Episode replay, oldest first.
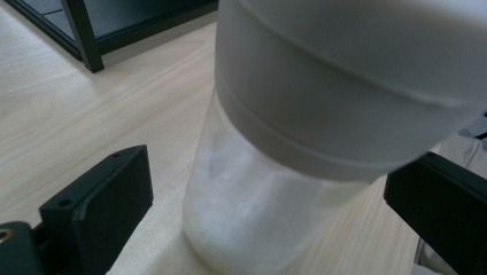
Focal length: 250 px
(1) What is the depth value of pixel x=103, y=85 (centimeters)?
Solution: 24.7
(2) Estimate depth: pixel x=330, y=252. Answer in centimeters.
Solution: 17.8
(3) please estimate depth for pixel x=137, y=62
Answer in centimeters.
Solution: 27.5
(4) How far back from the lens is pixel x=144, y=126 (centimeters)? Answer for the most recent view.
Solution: 22.6
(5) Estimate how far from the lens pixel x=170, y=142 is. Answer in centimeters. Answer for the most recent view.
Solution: 22.1
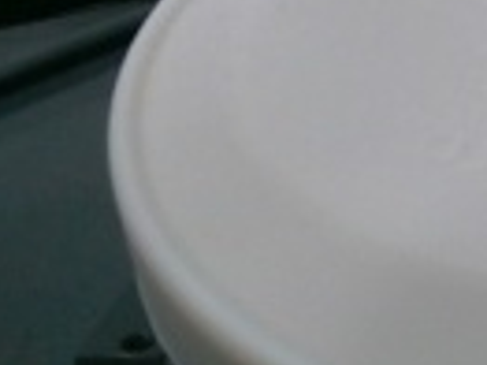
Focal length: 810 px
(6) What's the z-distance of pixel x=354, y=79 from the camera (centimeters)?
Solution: 6.7
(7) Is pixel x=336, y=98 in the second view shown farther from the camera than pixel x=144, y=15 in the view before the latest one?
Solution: No
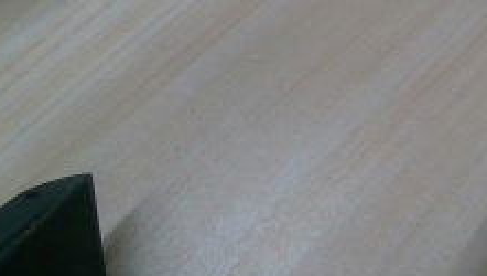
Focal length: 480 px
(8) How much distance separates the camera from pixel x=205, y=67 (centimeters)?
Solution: 17.0
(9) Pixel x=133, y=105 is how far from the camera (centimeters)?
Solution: 16.6
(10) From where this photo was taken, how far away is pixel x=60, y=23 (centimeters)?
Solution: 19.1
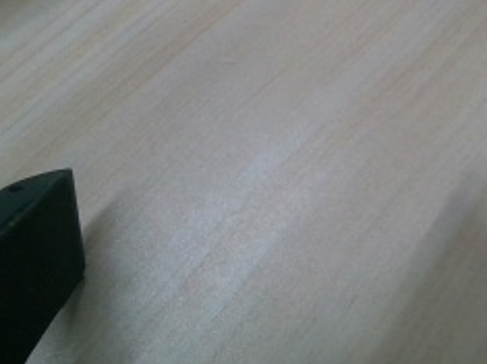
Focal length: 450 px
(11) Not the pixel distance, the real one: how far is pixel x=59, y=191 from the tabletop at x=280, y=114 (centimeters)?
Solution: 8.4
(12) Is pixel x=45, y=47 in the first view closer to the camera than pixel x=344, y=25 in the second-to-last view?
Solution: No
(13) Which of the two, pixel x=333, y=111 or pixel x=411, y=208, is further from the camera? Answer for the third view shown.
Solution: pixel x=333, y=111
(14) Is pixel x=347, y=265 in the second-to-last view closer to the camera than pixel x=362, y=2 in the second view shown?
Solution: No
